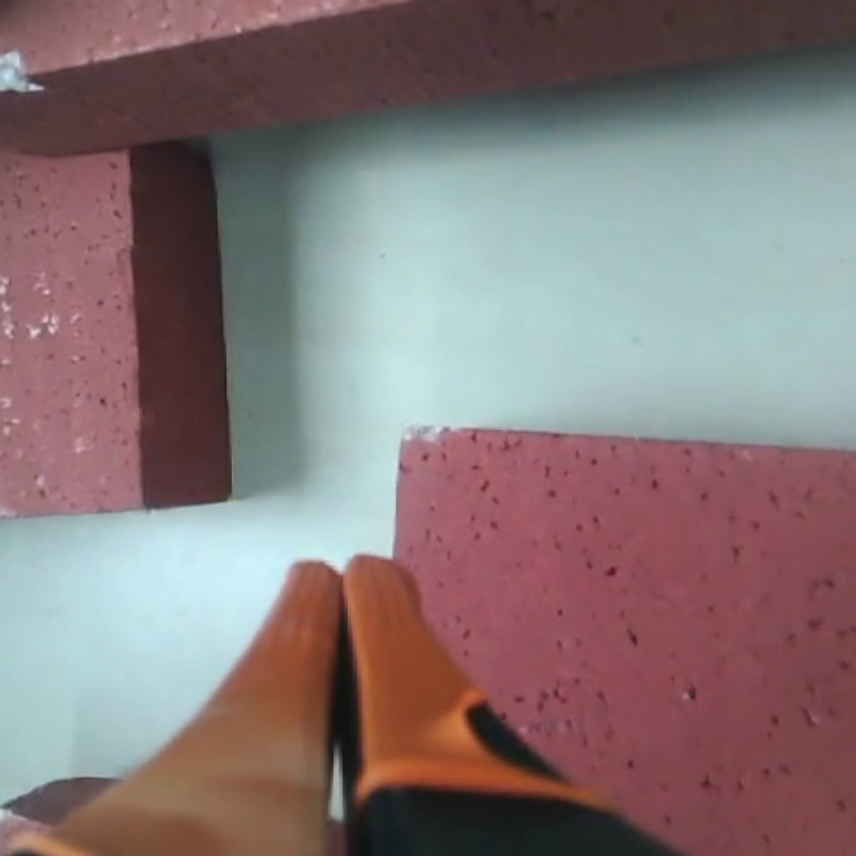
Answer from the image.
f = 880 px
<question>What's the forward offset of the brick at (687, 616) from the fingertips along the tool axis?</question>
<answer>Close to 5.4 centimetres.</answer>
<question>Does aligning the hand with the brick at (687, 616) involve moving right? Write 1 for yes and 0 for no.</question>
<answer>1</answer>
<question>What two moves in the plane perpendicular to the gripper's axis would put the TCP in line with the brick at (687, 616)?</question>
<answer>It's 7.1 centimetres right and 3.7 centimetres down.</answer>
